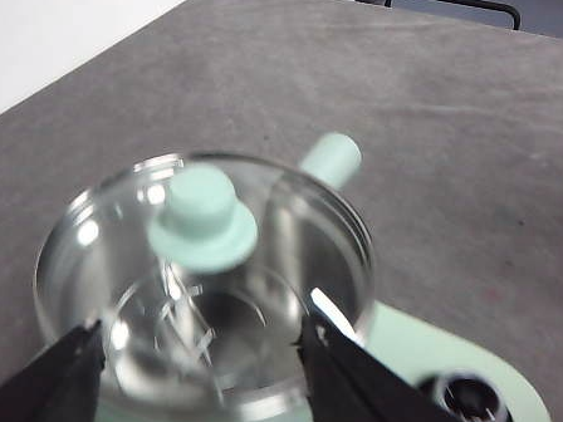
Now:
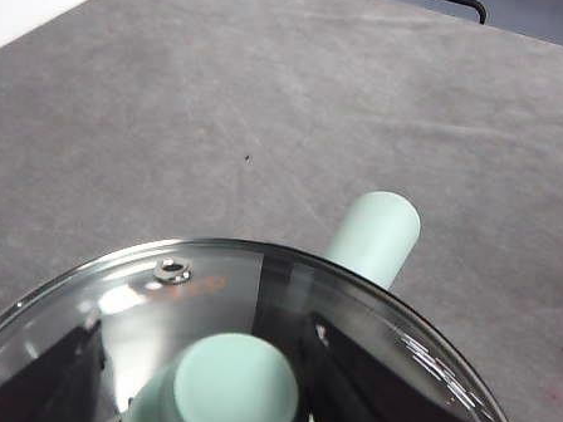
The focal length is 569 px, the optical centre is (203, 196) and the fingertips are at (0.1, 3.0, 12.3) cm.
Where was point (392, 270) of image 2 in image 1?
[337, 182]
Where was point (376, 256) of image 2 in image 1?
[325, 172]
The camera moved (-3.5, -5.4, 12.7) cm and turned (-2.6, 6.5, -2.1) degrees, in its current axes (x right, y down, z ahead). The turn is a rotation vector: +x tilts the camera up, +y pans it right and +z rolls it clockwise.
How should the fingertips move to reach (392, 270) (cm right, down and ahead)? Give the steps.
In image 1: (337, 182)
Lens distortion: small
Corrected for the turn = (337, 182) rotated by (2.6, -6.5, 2.1) degrees = (271, 160)
Parallax in x = 271 - 392 = -121 px
Pixels from centre = 271 - 203 = 68 px
Depth = (focal length * move right - pixels from centre * move ahead) / parallax = (569 * (-3.5) - 68 * 12.7) / (-121) = (-1991.5 - 863.6) / (-121) = -2855.1 / (-121) = 23.6 cm
Right of the camera = (x - centre x) * depth / focal length = (392 - 203) * 23.6 / 569 = 7.8 cm
Down from the camera = (y - centre y) * depth / focal length = (270 - 196) * 23.6 / 569 = 3.1 cm
From the fingertips = (right, down, depth) - fingertips = (7.8, 3.1, 23.6) - (0.1, 3.0, 12.3) = (7.7, 0.1, 11.3) cm
Would the fingertips close on that exact spot? no
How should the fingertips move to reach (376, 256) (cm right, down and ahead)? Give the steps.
In image 1: (325, 172)
Lens distortion: small
Corrected for the turn = (325, 172) rotated by (2.6, -6.5, 2.1) degrees = (260, 150)
Parallax in x = 260 - 376 = -116 px
Pixels from centre = 260 - 203 = 57 px
Depth = (focal length * move right - pixels from centre * move ahead) / parallax = (569 * (-3.5) - 57 * 12.7) / (-116) = (-1991.5 - 723.9) / (-116) = -2715.4 / (-116) = 23.4 cm
Right of the camera = (x - centre x) * depth / focal length = (376 - 203) * 23.4 / 569 = 7.1 cm
Down from the camera = (y - centre y) * depth / focal length = (256 - 196) * 23.4 / 569 = 2.5 cm
From the fingertips = (right, down, depth) - fingertips = (7.1, 2.5, 23.4) - (0.1, 3.0, 12.3) = (7.0, -0.5, 11.1) cm
Would the fingertips close on that exact spot? no
